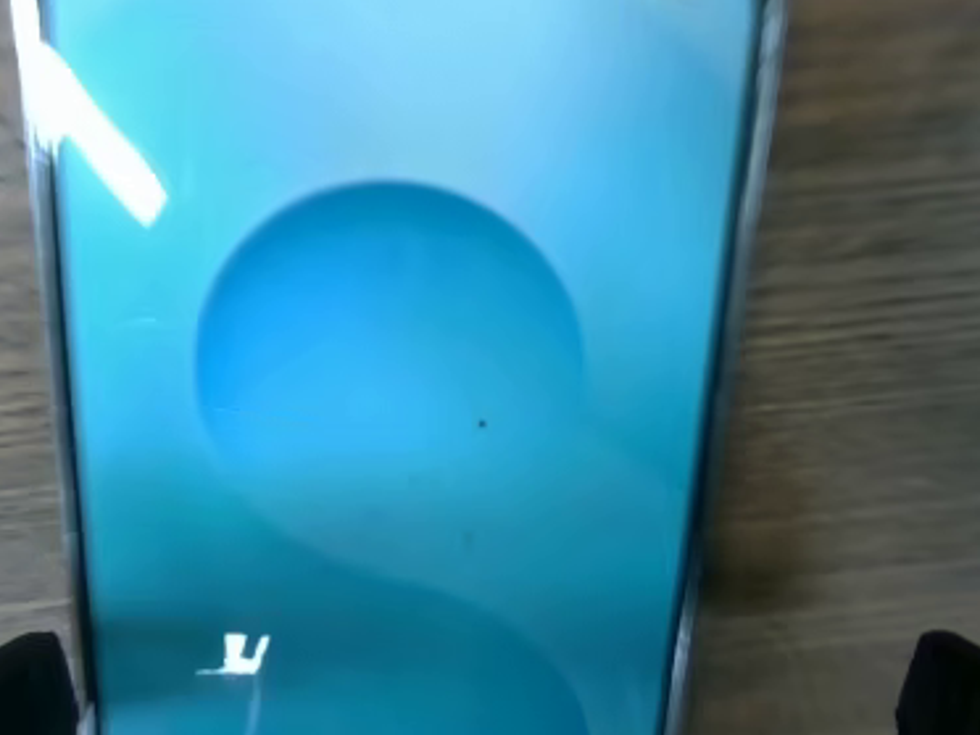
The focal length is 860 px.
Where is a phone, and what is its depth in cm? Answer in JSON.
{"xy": [396, 114], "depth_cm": 8.5}
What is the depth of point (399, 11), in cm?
8.3
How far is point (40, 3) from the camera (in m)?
0.084
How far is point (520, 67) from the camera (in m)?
0.085
